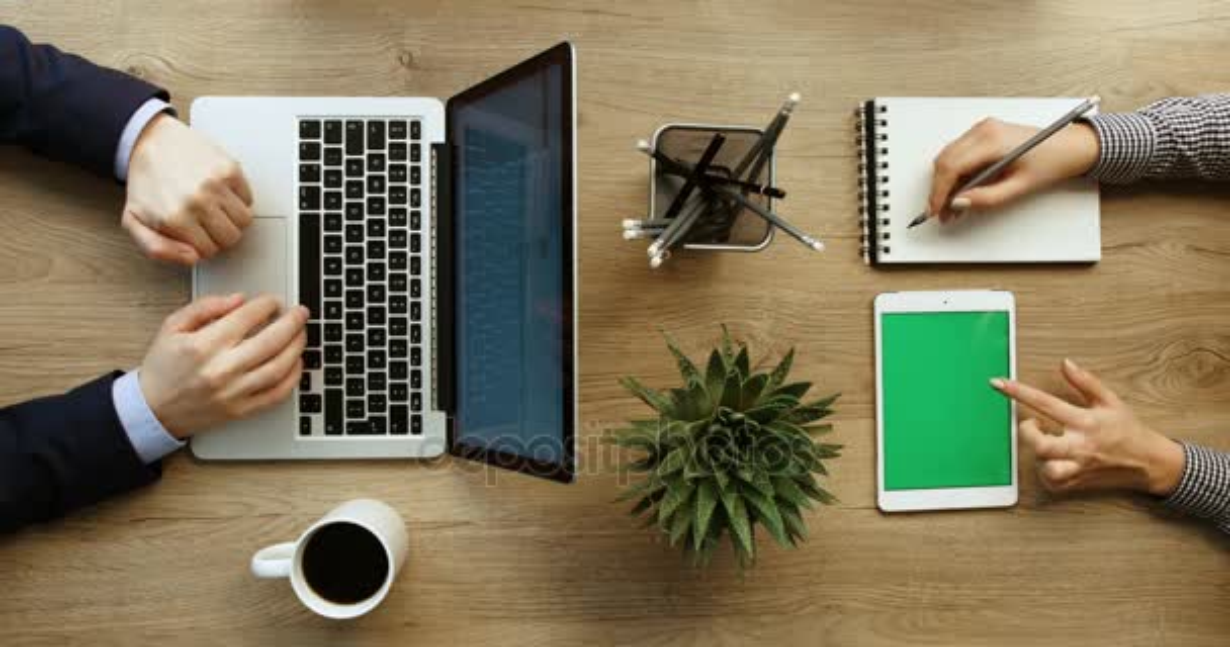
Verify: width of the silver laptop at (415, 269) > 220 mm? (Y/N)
Y

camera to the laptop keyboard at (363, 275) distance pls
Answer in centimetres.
It's roughly 78.6 cm from the lens.

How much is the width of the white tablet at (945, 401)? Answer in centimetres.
About 12.6 cm, judging by the image.

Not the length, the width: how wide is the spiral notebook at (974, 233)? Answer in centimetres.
Probably around 15.8 cm.

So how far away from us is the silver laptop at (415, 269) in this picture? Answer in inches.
Close to 31.0 in.

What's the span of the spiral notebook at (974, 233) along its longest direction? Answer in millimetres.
About 233 mm, I think.

